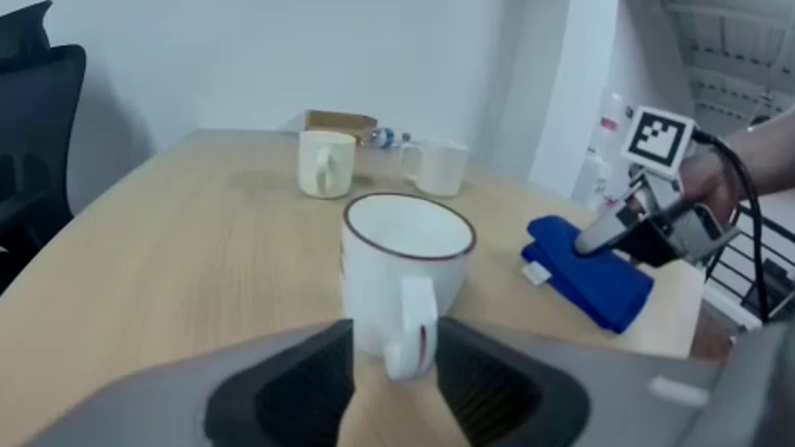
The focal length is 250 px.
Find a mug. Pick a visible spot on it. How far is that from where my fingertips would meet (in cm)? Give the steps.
Where the fingertips would meet: at (397, 312), depth ≈ 11.0 cm
Mug: at (326, 153), depth ≈ 32.4 cm
Forward = object depth - fingertip depth = 32.4 - 11.0 = 21.4 cm
Right of the fingertips ≈ -7.7 cm
Down from the fingertips ≈ -11.0 cm
Straight-line distance = sqrt(forward^2 + right^2 + down^2) = sqrt(21.4^2 + (-7.7)^2 + (-11.0)^2) = 25.3 cm
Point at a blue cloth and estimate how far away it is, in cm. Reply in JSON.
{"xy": [602, 281], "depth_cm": 20.5}
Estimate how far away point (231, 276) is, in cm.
19.8
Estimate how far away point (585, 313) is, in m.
0.209
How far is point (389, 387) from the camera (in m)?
0.136
